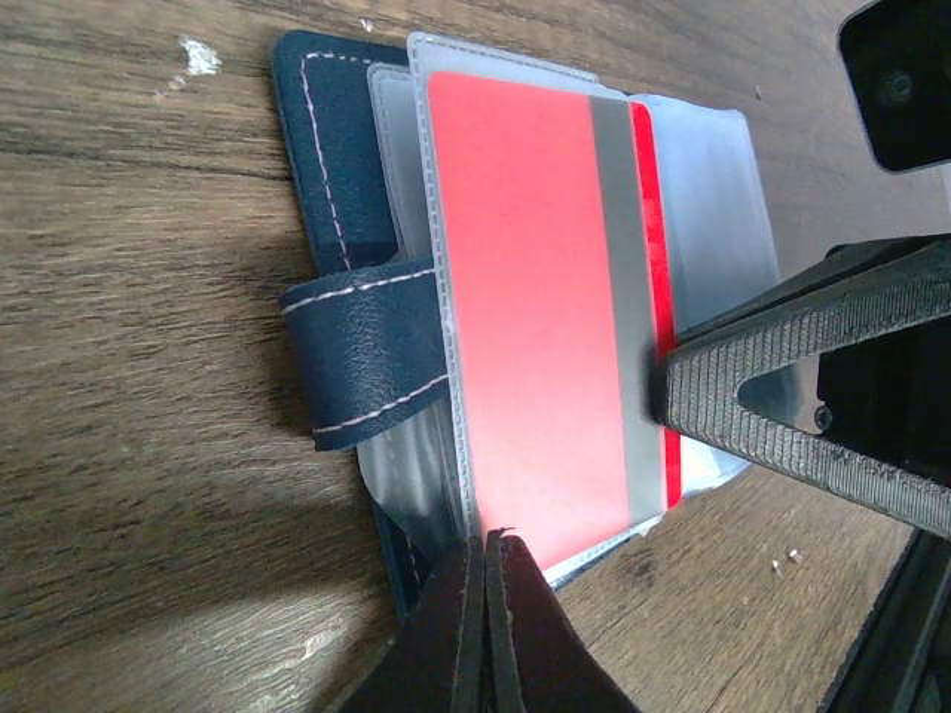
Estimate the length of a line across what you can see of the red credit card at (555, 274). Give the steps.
Actual span ≈ 8.4 cm
Edges: (539, 88), (579, 551)
Apparent span = √((579 − 539)² + (551 − 88)²) = 465 px
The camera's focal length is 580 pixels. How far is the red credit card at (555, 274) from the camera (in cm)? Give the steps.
Distance = focal length × actual span ÷ apparent span = 580 × 8.4 ÷ 465 = 10.5 cm
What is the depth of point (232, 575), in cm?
7.7
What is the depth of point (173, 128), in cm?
7.9
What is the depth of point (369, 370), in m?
0.08
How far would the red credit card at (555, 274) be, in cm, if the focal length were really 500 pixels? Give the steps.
Distance = focal length × actual span ÷ apparent span = 500 × 8.4 ÷ 465 = 9.0 cm
